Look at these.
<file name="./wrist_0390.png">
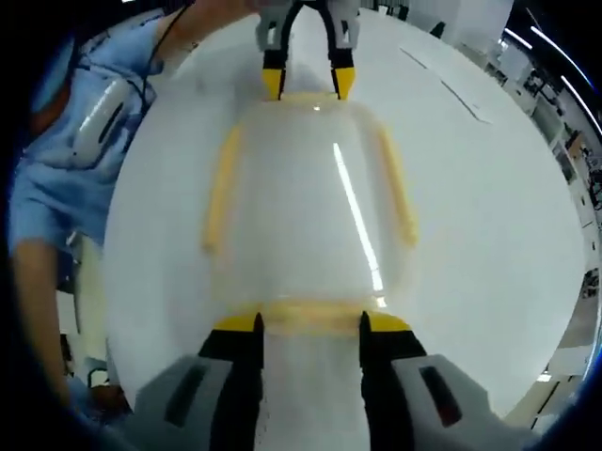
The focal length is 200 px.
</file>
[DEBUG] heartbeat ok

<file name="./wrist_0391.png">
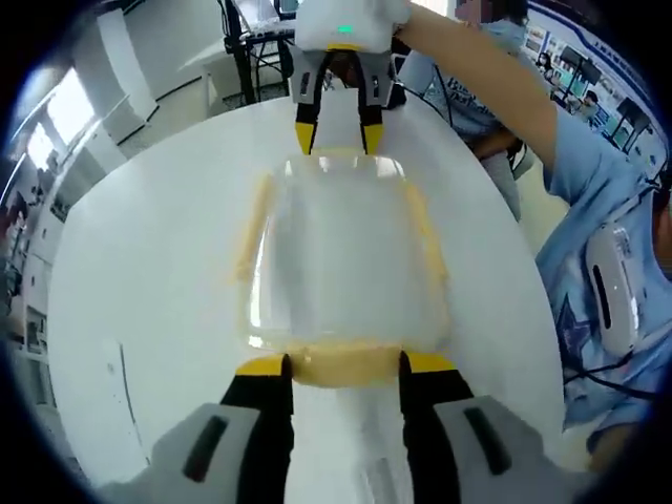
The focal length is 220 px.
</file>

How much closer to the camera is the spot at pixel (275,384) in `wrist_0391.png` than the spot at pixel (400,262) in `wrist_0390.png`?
5.8 cm
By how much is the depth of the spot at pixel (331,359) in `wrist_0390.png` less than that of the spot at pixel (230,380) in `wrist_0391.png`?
5.4 cm
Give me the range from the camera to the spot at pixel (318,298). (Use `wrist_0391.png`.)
19.9 cm
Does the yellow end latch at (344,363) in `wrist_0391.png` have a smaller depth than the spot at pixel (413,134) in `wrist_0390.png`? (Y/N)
Y
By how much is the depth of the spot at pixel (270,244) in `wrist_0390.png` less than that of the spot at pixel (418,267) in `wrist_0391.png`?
7.3 cm
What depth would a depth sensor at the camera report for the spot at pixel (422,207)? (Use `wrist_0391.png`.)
24.0 cm
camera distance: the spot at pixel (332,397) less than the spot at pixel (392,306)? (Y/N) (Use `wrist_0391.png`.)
Y
